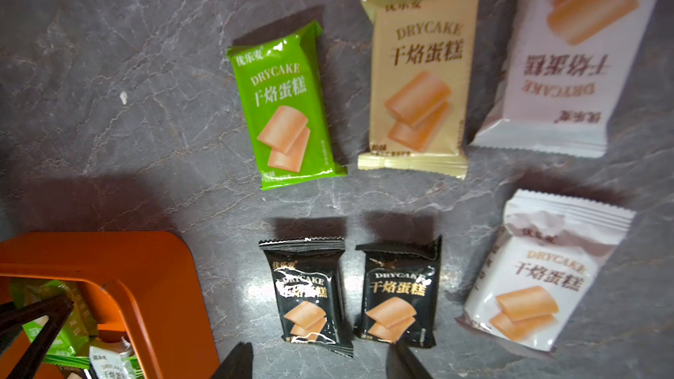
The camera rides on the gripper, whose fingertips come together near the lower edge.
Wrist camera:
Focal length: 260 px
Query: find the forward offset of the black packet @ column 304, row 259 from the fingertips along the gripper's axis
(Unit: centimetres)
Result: Approx. 7 centimetres.
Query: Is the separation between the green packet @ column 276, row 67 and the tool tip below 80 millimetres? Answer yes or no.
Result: no
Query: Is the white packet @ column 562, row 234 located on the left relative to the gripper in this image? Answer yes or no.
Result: no
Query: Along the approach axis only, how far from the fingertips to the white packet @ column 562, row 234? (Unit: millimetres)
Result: Close to 50 millimetres.
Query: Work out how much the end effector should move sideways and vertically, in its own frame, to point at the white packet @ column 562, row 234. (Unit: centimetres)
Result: Move the gripper 12 centimetres to the right and 2 centimetres up.
